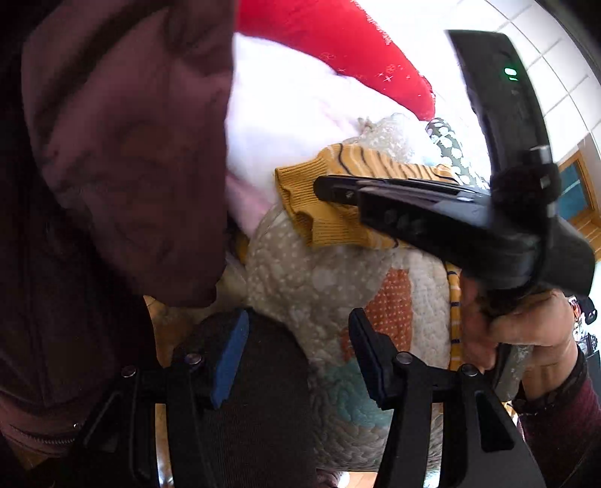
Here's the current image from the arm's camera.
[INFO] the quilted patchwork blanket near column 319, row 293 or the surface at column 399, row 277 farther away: the surface at column 399, row 277
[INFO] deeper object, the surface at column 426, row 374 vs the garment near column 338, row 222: the garment near column 338, row 222
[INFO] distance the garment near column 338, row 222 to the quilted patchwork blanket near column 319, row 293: 4.9 cm
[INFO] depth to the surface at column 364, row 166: 21.2 cm
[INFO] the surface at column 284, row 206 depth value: 15.3 cm
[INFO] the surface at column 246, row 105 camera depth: 16.6 cm
